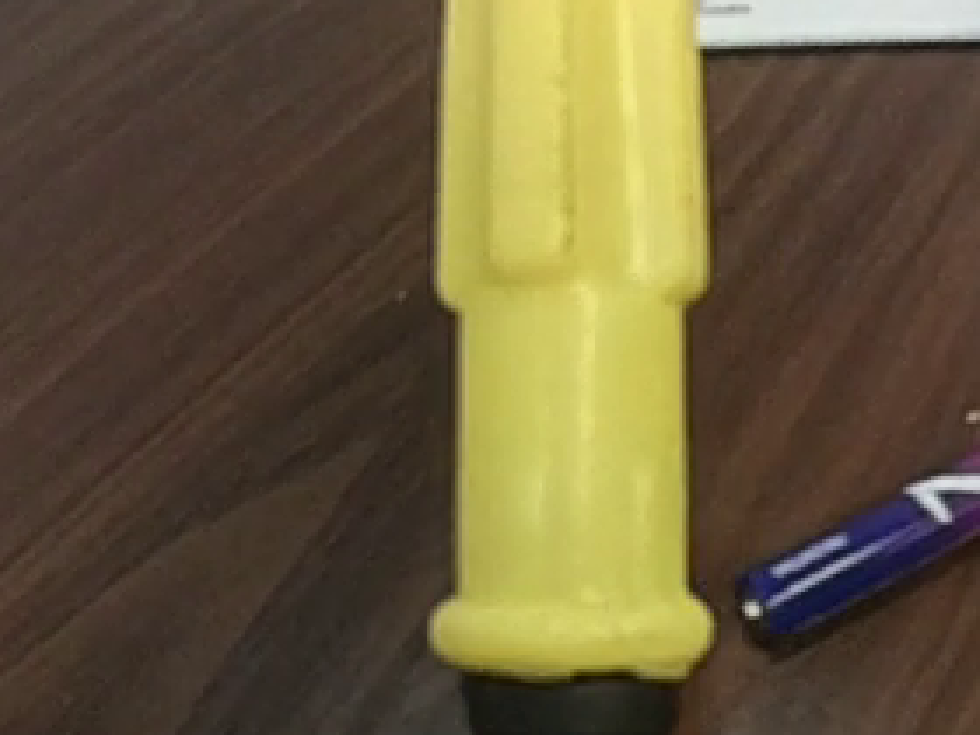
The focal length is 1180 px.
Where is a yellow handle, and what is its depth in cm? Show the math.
Position in the image: (575, 218)
Opposite edges: (442, 169), (701, 169)
Size in the image = 701 - 442 = 259 px
Physical size: about 1.8 cm
Distance from the camera = focal length * physical size / size in the image = 1180 * 1.8 / 259 = 8.2 cm
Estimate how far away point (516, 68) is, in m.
0.079
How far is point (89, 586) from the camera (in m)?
0.160
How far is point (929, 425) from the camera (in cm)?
16.8
